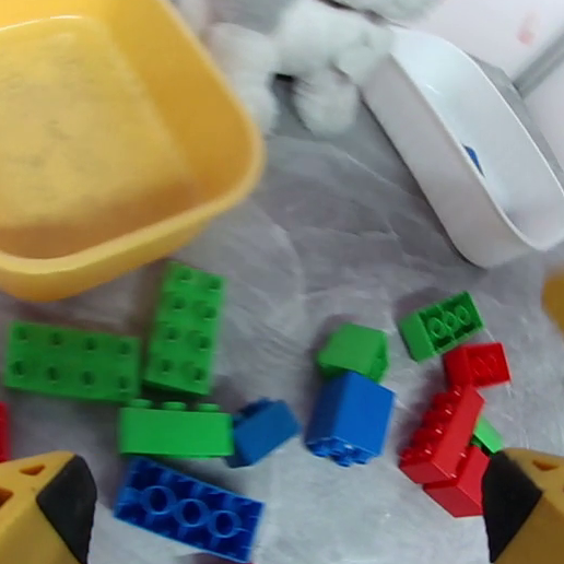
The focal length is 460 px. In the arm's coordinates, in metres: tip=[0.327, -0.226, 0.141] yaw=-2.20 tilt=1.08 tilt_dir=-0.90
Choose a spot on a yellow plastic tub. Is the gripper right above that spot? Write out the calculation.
Yellow plastic tub: at (86, 133)
Going straight down, the gripper lands at: (178, 487)
Error right in the picture: about -0.079 m
Error up in the picture: about 0.191 m
Picture right, in the arm's axes = (cos(yaw), sin(yaw)) = (cos(-2.20), sin(-2.20)) = (-0.589, -0.808)
Picture up, in the arm's axes = (-sin(yaw), cos(yaw)) = (0.808, -0.589)
Move = error right * picture right + error up * picture up = -0.079 * (-0.589, -0.808) + 0.191 * (0.808, -0.589) = (0.201, -0.049) m
Goal = tip + move = (0.327, -0.226) + (0.201, -0.049) = (0.528, -0.275) m
Length of the move = sqrt(0.201^2 + (-0.049)^2) = 0.207 m
Lined up (within 0.02 m)? 0.207 >= 0.02, so no
